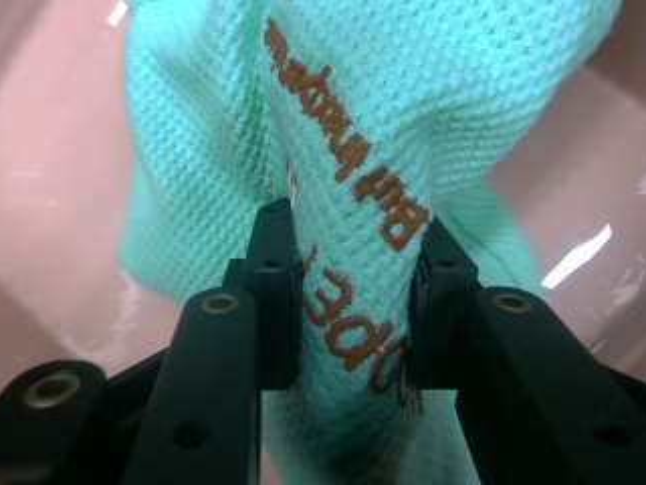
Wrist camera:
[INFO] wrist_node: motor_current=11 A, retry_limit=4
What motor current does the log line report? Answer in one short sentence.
The log line reports a motor current of 11 A.
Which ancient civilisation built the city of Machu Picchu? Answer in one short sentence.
Machu Picchu was built by the Inca.
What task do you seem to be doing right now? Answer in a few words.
Gripping a piece of fabric
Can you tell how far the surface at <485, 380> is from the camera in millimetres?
I'd estimate 68 mm.
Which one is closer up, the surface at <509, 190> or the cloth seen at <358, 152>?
That would be the cloth seen at <358, 152>.
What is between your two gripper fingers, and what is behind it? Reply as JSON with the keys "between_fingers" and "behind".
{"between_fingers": "turquoise textured cloth with brown lettering", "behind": "shiny pink surface"}
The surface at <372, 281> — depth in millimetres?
Around 76 mm.
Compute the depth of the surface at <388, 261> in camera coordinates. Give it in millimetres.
The camera is 76 mm from the surface at <388, 261>.
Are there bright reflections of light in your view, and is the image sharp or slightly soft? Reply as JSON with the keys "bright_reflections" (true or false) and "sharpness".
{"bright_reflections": true, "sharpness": "slightly soft"}
